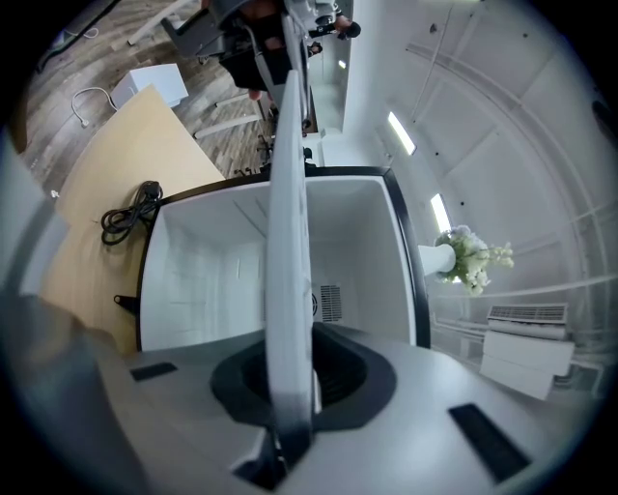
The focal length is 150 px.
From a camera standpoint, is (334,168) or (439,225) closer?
(334,168)

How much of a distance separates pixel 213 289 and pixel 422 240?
3.236 meters

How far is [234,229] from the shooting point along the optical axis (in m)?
0.304

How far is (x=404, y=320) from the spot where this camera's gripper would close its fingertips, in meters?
0.128

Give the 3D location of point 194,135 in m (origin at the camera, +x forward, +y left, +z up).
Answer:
(0.956, 1.101, 1.075)

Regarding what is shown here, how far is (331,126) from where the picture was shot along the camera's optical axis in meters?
3.759

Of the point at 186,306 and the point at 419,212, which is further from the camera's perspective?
the point at 419,212

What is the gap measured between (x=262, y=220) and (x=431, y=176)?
3.051 meters

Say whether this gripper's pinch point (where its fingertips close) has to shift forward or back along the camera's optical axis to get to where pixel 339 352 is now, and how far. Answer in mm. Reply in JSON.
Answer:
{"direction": "back", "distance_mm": 38}

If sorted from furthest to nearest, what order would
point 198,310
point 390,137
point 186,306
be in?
1. point 390,137
2. point 198,310
3. point 186,306

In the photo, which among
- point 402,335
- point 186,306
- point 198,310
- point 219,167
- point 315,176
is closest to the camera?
point 402,335

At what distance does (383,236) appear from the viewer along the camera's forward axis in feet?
0.640

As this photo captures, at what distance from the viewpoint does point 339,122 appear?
11.793 feet

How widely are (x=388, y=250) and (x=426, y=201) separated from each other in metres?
3.016

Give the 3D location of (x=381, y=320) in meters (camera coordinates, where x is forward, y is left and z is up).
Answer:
(0.195, -0.108, -0.109)

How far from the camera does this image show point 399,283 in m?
0.161

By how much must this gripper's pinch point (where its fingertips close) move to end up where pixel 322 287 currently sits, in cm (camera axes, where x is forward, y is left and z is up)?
(24.6, -3.6, -4.3)

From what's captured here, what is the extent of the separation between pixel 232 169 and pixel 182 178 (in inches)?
72.84

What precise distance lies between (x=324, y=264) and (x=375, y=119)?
482.7 centimetres

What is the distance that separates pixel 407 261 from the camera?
0.157 m

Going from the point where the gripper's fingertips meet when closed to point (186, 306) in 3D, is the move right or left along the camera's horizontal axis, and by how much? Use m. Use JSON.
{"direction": "left", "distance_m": 0.267}

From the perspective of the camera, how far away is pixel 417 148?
216.5cm

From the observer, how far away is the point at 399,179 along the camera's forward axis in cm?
288.3

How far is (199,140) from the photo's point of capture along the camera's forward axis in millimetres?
1052

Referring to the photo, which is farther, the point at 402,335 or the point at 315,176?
the point at 315,176

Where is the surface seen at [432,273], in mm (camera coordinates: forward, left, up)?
(307, -311, -62)

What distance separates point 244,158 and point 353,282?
265.6 centimetres
